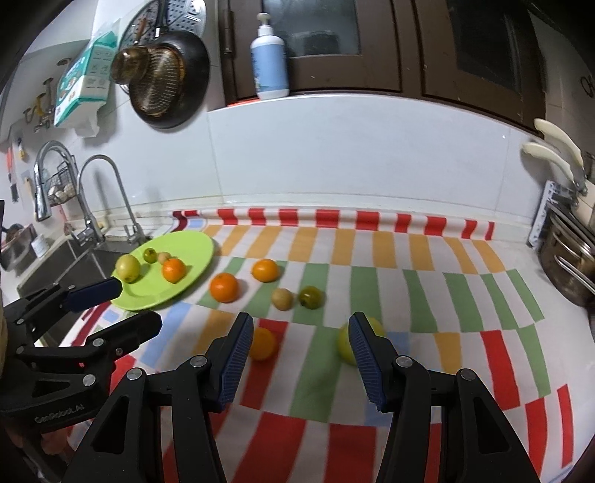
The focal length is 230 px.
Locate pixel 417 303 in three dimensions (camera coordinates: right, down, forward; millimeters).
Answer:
(152, 62, 266)

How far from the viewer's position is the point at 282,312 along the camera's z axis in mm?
276

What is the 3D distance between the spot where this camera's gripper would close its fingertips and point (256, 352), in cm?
11.0

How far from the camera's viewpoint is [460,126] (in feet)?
0.919

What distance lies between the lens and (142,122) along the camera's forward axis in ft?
1.247

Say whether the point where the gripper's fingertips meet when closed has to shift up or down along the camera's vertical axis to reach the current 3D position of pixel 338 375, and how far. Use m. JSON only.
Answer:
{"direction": "down", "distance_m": 0.081}

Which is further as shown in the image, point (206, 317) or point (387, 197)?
point (387, 197)

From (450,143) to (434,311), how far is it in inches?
11.43

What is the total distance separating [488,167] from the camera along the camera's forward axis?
30.4 cm

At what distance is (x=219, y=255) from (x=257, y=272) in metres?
0.116

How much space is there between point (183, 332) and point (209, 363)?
221 millimetres

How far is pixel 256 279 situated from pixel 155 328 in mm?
205

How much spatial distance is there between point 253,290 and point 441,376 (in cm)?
27.2

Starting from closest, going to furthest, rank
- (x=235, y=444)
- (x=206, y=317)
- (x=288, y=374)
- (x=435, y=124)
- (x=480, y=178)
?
(x=235, y=444), (x=288, y=374), (x=206, y=317), (x=435, y=124), (x=480, y=178)

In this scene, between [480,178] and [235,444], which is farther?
[480,178]

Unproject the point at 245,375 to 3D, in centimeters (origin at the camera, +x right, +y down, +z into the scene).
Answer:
(-5.6, 12.2, 20.7)

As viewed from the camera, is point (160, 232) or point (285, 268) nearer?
point (285, 268)

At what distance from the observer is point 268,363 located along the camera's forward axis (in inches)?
8.60

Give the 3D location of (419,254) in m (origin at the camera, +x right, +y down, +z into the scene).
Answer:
(0.198, -0.002, 0.349)

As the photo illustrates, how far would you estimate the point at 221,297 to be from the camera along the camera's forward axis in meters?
0.282

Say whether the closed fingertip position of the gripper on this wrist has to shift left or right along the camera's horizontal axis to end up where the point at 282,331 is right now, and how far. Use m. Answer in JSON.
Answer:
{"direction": "left", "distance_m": 0.023}

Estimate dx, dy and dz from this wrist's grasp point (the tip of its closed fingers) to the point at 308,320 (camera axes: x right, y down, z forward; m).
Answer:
(0.008, 0.040, 0.134)

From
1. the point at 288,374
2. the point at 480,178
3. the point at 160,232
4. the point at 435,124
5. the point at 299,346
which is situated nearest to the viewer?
the point at 288,374

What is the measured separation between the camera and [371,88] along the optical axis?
1.105 feet

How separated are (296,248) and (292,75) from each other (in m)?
0.346

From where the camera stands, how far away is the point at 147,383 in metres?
0.059

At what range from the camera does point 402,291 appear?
28.7 cm
